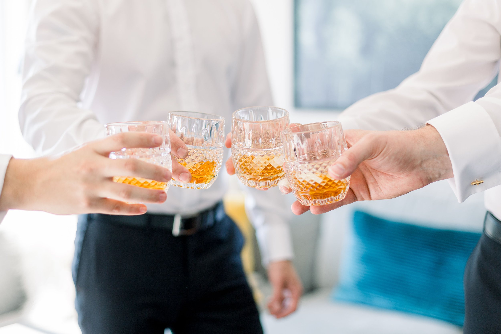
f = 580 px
What's the grasp width for the crystal whiskey glass at <314, 161>? Roughly is fine. 72 millimeters.
Work out how far the crystal whiskey glass at <314, 161> is from the camera's viewpoint. Roughly is fine. 653 millimeters.
